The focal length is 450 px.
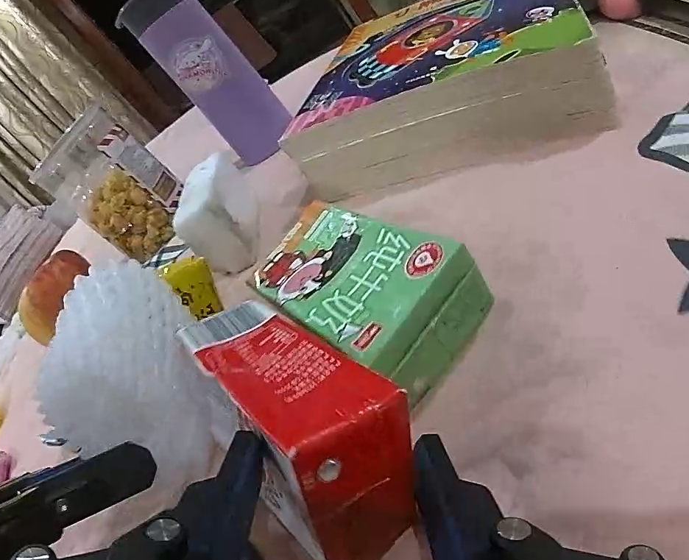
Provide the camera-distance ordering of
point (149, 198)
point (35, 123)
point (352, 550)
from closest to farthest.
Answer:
1. point (352, 550)
2. point (149, 198)
3. point (35, 123)

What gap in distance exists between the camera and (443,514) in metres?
0.081

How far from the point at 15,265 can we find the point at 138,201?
1.999m

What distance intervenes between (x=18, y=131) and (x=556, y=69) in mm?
2932

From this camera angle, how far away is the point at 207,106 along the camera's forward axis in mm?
371

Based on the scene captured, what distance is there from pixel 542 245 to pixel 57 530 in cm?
19.4

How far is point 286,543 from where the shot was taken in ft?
0.411

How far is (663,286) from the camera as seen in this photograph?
0.114 meters

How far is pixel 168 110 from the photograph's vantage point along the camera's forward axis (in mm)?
2451

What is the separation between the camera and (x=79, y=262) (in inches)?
14.66

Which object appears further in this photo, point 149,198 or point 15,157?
point 15,157

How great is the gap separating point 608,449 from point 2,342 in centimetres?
203.2

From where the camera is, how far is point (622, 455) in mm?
91

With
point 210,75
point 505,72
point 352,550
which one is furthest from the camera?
point 210,75

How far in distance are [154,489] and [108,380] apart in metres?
0.076

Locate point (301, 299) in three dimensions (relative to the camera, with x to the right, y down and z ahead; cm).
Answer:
(-1.5, 0.7, 16.0)

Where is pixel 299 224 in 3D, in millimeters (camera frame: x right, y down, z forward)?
(-19, -24, 191)

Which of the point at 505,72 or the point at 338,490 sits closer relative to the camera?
the point at 338,490

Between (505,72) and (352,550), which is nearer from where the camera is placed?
(352,550)

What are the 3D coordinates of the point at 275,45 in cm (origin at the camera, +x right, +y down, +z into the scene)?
(-54.3, -192.9, 333.6)

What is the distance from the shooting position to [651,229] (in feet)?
0.420

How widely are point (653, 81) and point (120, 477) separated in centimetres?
29.8

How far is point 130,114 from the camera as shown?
7.469 ft
